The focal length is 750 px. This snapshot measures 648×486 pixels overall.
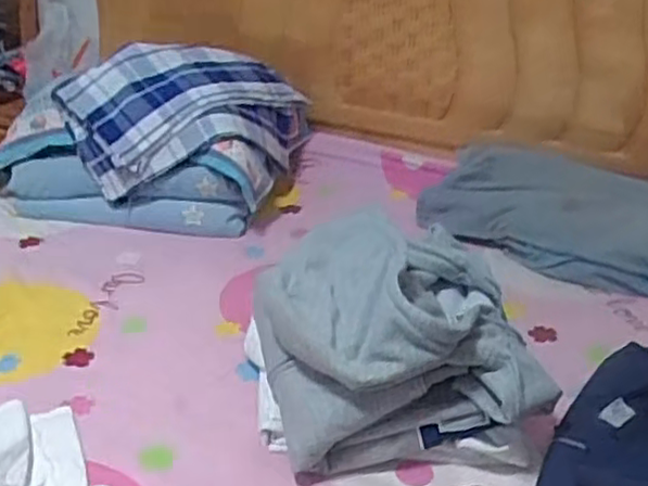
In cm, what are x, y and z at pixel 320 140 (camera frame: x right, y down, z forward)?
(-0.7, -24.4, 177.9)

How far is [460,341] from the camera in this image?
911 millimetres

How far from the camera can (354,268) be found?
103.7 cm

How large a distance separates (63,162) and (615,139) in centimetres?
112.9

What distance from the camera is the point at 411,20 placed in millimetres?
1635

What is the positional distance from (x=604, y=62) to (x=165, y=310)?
974 millimetres

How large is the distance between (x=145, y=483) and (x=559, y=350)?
0.700m

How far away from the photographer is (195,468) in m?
0.954

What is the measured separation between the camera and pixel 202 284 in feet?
4.519

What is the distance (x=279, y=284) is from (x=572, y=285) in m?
0.639

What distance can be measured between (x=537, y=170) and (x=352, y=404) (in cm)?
79.4

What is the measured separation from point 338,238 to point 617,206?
655mm

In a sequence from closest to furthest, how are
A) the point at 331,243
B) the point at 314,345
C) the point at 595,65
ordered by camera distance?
the point at 314,345, the point at 331,243, the point at 595,65

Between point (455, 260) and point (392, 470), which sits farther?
point (455, 260)

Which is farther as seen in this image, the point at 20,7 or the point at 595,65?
the point at 20,7

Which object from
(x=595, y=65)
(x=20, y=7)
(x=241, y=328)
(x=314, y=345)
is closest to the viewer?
(x=314, y=345)

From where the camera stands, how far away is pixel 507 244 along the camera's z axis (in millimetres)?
1435

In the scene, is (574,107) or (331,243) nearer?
(331,243)

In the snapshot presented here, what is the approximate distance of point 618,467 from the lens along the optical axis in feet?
2.821

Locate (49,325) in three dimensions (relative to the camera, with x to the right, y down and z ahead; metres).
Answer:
(-0.443, 0.134, 1.238)

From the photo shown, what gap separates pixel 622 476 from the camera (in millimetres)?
851

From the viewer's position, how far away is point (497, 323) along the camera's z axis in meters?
1.023

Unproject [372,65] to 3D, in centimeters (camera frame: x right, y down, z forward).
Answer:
(11.3, -40.9, 171.8)
